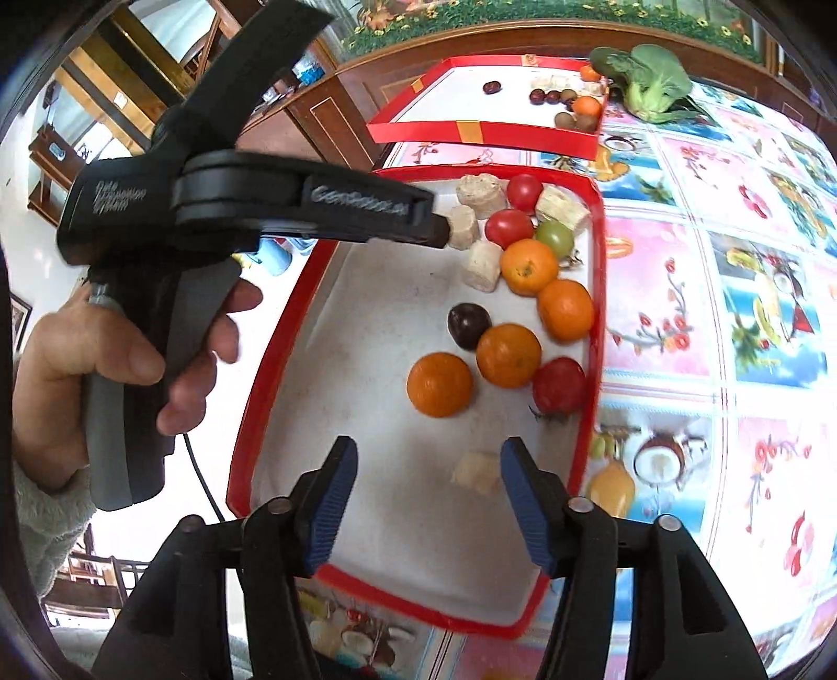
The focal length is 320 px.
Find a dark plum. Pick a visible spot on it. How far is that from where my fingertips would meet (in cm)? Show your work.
Where the fingertips would meet: at (429, 448), depth ≈ 12.9 cm
Dark plum: at (468, 326), depth ≈ 17.9 cm
Ahead = object depth - fingertip depth = 17.9 - 12.9 = 5.0 cm
Right of the fingertips ≈ 2.2 cm
Down from the fingertips ≈ -5.5 cm
Total distance = √(ahead² + right² + down²) = √(5.0² + 2.2² + (-5.5)²) = 7.8 cm
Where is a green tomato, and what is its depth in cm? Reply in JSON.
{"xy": [554, 237], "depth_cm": 18.6}
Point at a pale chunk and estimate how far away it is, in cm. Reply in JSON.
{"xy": [479, 470], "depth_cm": 14.8}
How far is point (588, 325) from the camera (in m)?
0.158
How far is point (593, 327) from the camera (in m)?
0.164
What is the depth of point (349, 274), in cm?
25.0
